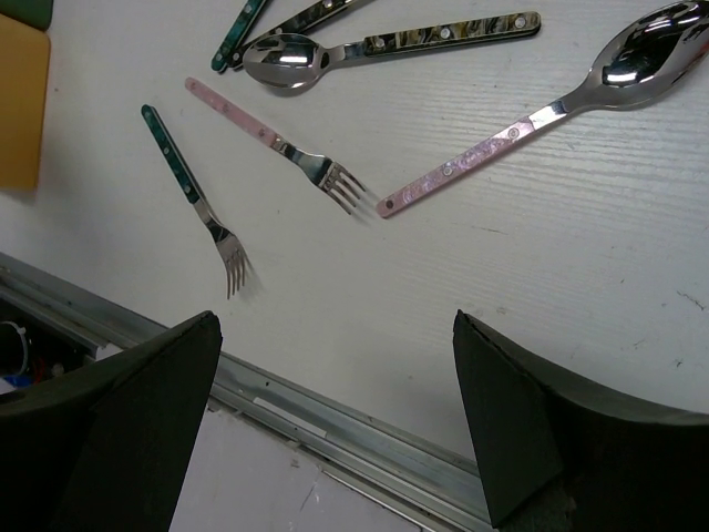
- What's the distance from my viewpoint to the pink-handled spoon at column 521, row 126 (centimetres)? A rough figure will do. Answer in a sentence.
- From where the picture was taken, the pink-handled spoon at column 521, row 126 is about 26 cm away.
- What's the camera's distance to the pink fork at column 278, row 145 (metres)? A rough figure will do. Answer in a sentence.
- Looking through the camera, the pink fork at column 278, row 145 is about 0.35 m away.
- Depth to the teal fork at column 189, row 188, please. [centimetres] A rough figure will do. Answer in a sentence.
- Measured from the camera, the teal fork at column 189, row 188 is 39 cm away.
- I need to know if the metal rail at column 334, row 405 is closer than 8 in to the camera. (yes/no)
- No.
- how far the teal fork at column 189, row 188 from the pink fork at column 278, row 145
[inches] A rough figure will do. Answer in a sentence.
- Between the teal fork at column 189, row 188 and the pink fork at column 278, row 145, the distance is 4 in.
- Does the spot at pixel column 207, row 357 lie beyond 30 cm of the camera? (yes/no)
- No.
